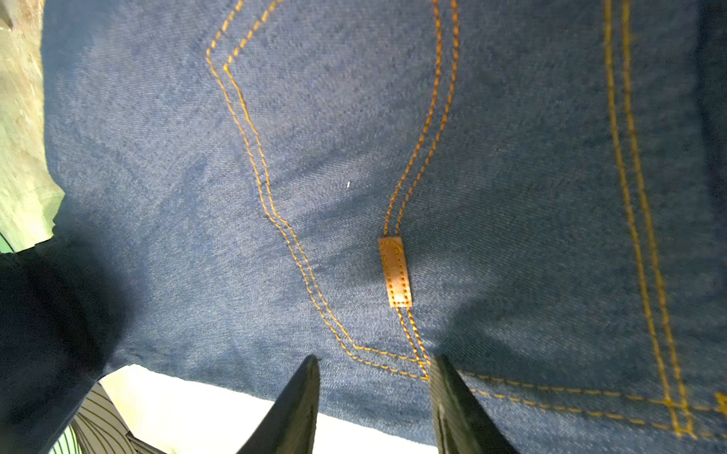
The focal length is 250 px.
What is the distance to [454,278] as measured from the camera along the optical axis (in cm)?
9.3

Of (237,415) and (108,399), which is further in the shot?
(108,399)

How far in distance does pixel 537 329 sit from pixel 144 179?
211mm

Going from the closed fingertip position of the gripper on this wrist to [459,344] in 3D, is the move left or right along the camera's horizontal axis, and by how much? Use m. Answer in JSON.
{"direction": "right", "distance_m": 0.034}

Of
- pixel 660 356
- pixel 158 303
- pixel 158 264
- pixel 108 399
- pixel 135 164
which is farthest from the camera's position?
pixel 108 399

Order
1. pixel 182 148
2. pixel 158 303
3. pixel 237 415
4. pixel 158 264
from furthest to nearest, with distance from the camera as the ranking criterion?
pixel 237 415 > pixel 158 303 > pixel 158 264 > pixel 182 148

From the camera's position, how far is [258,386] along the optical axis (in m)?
0.181

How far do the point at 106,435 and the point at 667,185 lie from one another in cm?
94.6

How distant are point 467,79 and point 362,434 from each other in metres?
0.196

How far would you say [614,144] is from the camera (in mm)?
64

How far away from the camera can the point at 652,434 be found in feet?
0.239

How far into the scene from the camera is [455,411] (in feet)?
0.223

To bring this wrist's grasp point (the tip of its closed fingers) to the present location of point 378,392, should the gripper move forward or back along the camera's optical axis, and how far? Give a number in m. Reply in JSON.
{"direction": "forward", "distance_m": 0.026}

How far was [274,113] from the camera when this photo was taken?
9.6 centimetres

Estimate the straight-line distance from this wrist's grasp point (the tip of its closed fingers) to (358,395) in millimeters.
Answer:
46

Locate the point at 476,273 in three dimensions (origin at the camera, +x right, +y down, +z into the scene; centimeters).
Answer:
(3.6, 1.6, 8.9)

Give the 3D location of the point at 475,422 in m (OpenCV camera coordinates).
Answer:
(0.026, 0.047, 0.064)

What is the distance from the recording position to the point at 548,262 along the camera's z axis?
0.078 m

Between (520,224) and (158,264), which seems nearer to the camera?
(520,224)

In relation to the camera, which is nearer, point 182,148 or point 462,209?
point 462,209

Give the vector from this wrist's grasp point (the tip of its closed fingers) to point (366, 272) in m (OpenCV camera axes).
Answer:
(-0.001, -0.031, 0.014)

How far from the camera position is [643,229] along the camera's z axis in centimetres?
6.5

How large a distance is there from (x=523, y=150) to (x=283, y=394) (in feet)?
0.310

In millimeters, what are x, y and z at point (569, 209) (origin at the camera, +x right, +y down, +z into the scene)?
(56, -4, 72)

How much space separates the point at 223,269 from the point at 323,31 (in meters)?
0.137

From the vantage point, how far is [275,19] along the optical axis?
0.263 ft

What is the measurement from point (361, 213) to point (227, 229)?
3.31 inches
